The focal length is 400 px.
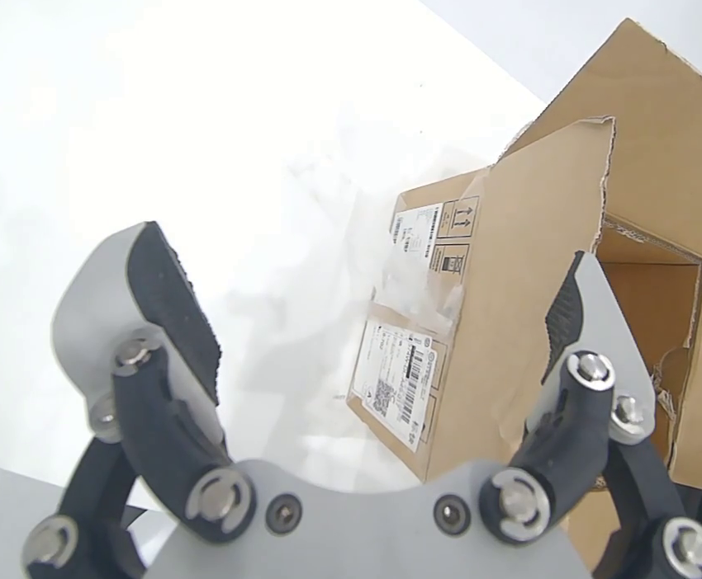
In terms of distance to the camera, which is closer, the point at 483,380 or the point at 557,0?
the point at 483,380

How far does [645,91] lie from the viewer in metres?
0.228

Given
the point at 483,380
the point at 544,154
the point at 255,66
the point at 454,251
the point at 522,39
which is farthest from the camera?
the point at 522,39

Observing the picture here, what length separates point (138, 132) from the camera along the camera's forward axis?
0.341 meters

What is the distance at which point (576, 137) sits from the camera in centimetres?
18.7

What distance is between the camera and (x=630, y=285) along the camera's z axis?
46.5 cm

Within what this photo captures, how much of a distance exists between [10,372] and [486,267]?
15.10 inches

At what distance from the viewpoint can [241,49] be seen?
359 millimetres

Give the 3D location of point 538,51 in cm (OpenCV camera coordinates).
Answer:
(64.3, -81.3, 121.4)

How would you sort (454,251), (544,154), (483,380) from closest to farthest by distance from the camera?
(544,154), (483,380), (454,251)

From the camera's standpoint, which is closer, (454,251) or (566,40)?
(454,251)

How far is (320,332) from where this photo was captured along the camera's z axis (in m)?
0.419

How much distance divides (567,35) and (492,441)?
1597 millimetres

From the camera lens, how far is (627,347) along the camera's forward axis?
0.295 feet

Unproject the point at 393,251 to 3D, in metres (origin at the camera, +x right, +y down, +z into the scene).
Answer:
(0.045, -0.040, 0.418)

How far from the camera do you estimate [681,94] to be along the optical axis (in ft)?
0.748

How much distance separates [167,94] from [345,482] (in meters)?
0.426

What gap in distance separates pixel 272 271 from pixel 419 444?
0.207 m

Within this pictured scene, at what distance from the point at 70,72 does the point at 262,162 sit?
176 mm

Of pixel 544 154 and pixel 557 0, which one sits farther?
pixel 557 0

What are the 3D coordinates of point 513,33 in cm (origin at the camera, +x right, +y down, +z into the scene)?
(54.0, -84.8, 117.3)

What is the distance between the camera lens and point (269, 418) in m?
0.410

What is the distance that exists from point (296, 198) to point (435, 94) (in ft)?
0.691
